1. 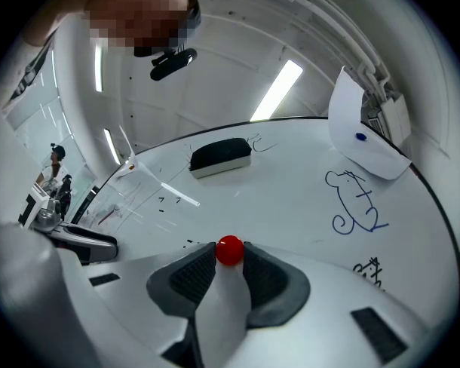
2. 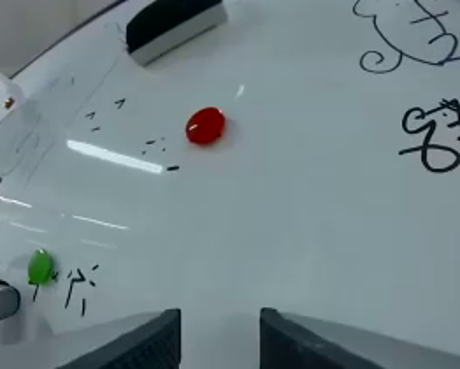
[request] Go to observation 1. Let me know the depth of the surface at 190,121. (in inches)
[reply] 90.7
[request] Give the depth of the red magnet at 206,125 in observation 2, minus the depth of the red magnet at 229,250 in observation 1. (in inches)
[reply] 2.8
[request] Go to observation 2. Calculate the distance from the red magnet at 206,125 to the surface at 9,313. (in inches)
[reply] 8.2
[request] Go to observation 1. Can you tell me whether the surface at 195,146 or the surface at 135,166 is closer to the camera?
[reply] surface at 195,146
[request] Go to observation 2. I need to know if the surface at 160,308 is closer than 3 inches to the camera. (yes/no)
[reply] no
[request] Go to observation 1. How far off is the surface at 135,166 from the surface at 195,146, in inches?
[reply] 12.0
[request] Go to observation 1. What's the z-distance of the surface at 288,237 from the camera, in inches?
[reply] 4.0
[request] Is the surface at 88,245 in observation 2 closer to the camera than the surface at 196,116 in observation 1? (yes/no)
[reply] yes
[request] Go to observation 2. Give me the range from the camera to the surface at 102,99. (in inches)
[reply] 10.7
